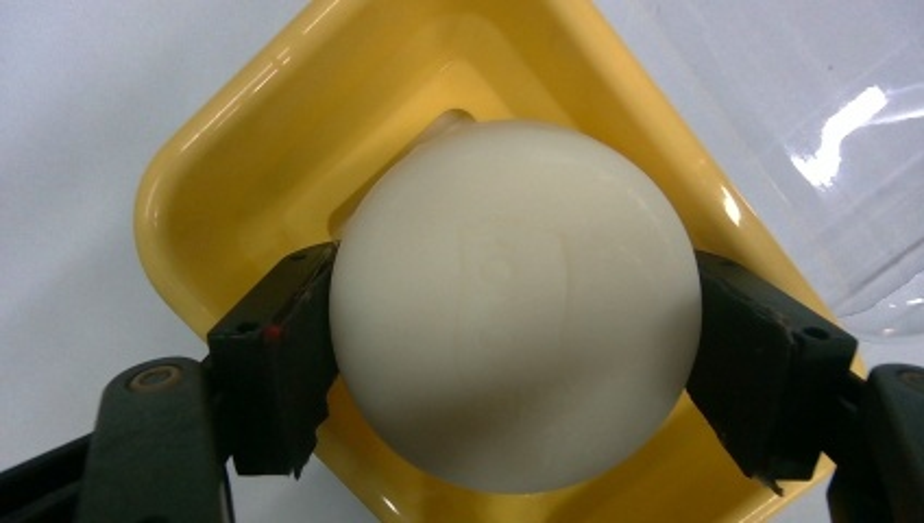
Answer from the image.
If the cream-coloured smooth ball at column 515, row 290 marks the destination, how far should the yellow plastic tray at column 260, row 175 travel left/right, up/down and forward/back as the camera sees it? 0.051 m to the right; 0.023 m down; 0.031 m back
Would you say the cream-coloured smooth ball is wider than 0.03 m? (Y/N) Y
